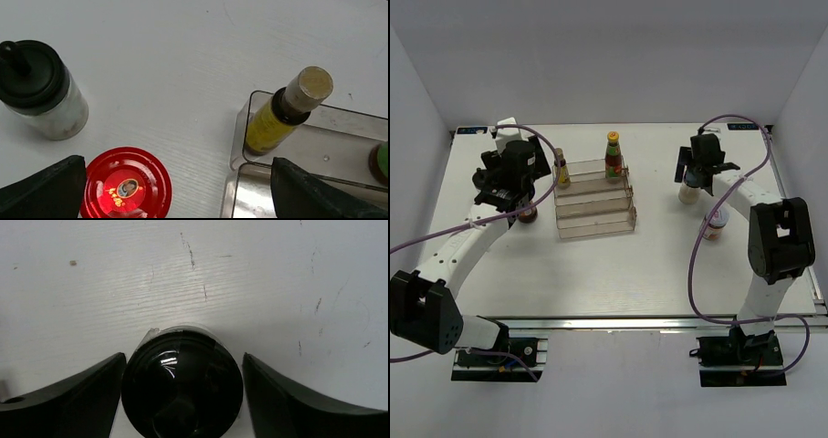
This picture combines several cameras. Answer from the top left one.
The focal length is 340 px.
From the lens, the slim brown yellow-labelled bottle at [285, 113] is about 28.4 cm away.
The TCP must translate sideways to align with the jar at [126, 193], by 3.8 cm to the left.
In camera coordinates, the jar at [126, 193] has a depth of 23.2 cm.
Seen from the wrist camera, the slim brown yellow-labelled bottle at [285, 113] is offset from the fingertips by 8.6 cm to the right.
